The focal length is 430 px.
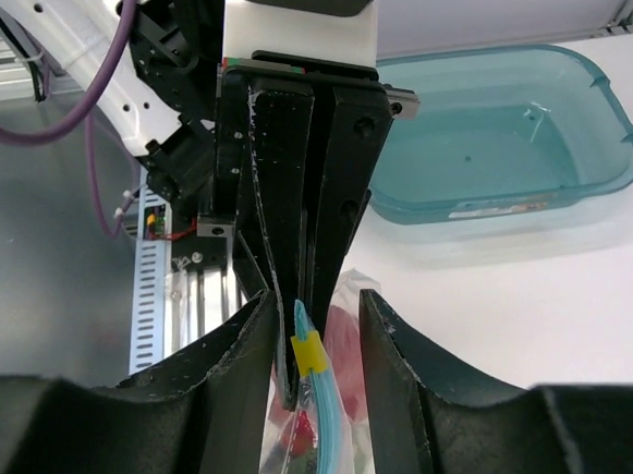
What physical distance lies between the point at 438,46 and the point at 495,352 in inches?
21.97

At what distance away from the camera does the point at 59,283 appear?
54.1 cm

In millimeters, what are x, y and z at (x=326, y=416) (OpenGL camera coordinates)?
(4, -63, -149)

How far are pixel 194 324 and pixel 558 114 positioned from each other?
58.5 cm

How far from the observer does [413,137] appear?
630 mm

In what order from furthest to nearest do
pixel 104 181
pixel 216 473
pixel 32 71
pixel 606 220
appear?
pixel 32 71 > pixel 104 181 > pixel 606 220 > pixel 216 473

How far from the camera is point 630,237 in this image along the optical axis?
1.778 ft

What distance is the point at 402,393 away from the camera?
7.3 centimetres

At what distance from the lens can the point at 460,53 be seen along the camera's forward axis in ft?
1.95

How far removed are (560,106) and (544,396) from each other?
2.296ft

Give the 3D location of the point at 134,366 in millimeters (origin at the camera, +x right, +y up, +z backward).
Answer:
(-208, -148, -488)

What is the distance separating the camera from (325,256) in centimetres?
16.6

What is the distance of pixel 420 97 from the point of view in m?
0.64

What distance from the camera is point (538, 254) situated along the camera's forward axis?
0.54 meters

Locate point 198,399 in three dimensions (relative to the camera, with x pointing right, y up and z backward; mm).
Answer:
(-16, -23, -60)

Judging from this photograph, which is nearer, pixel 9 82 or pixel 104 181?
pixel 104 181

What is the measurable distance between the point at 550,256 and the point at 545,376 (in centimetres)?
15.3

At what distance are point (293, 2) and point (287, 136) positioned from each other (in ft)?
0.15

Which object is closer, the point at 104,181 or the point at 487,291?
the point at 487,291

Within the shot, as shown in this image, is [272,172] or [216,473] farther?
[272,172]

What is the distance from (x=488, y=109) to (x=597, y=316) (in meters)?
0.34

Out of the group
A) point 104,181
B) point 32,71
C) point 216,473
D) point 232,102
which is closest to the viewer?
point 216,473

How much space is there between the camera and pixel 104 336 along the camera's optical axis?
0.51 metres
